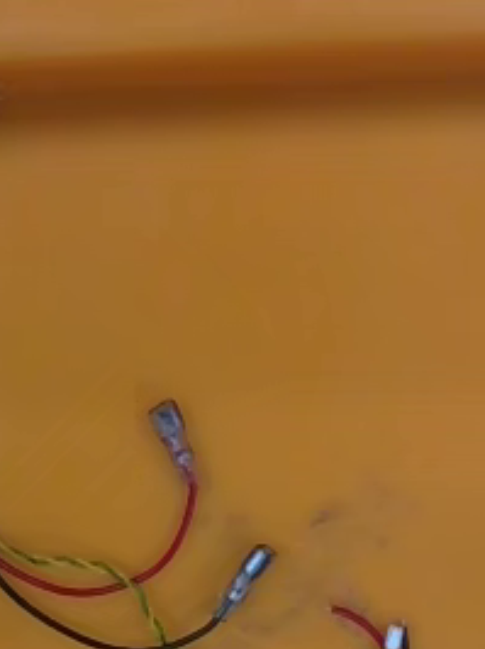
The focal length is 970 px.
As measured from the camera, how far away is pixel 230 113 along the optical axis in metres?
0.228

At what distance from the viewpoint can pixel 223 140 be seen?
22.9 cm

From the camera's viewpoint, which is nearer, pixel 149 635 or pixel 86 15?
pixel 86 15

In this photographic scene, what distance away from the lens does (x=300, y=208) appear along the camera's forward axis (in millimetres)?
232

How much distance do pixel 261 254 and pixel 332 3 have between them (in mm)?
83

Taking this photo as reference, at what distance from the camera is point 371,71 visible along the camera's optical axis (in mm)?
224

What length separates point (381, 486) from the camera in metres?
0.248

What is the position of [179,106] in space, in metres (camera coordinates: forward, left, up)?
(0.228, 0.015, 0.051)

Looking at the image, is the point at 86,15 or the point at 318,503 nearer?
the point at 86,15

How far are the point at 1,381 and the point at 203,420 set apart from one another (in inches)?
2.05

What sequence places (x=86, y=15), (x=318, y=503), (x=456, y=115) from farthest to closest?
(x=318, y=503) → (x=456, y=115) → (x=86, y=15)

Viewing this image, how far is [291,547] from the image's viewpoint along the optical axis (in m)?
0.251

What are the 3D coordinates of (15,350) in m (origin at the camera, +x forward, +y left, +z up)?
(0.240, 0.057, -0.007)

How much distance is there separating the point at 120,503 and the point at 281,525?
0.042 meters

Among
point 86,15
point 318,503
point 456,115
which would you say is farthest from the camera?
point 318,503

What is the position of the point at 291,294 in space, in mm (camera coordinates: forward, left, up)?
(237, -12, 7)

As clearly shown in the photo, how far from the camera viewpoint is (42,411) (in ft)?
0.800

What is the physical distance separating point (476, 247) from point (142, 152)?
3.28 inches

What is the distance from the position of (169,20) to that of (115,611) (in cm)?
16.0

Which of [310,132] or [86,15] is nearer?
[86,15]

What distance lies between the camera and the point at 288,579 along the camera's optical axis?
25.3cm

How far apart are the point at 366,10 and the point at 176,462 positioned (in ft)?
0.413

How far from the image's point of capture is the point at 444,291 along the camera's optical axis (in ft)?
0.776
